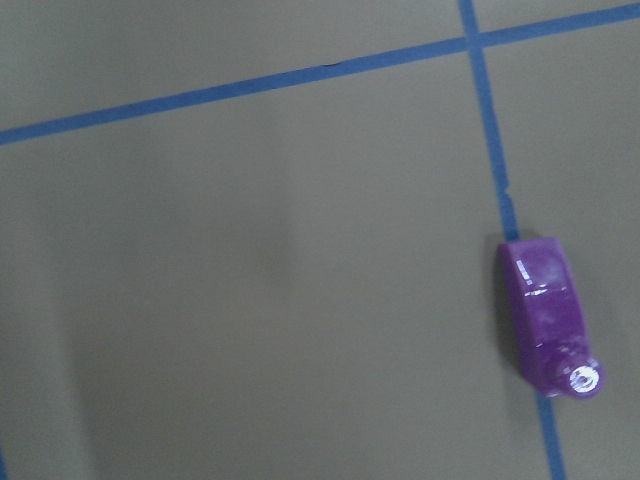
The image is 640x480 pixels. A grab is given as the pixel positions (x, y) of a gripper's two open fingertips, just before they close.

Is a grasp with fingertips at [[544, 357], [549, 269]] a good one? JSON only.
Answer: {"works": false, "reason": "too_narrow"}

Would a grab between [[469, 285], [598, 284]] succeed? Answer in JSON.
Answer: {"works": true}

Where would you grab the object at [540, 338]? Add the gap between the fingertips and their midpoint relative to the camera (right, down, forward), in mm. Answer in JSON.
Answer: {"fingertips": [[502, 321], [591, 305]], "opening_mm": 54, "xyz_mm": [140, 44, 288]}

